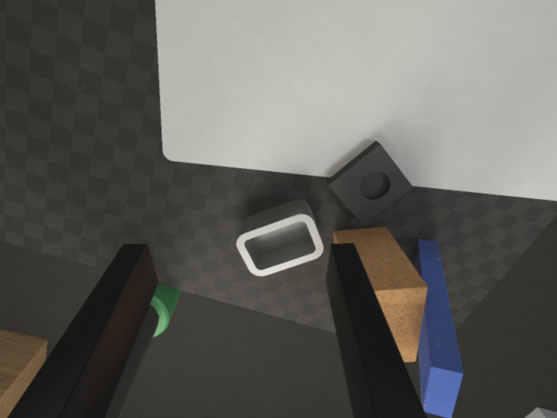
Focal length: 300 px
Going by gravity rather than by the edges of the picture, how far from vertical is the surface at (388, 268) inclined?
0 degrees
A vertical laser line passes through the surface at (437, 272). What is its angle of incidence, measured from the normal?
90 degrees
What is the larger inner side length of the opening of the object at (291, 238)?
7.2 cm
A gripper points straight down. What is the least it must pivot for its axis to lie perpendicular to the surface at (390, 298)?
0 degrees
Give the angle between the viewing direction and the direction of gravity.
26 degrees
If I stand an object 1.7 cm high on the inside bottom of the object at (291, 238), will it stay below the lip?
yes
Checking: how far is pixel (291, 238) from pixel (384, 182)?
12.5 cm
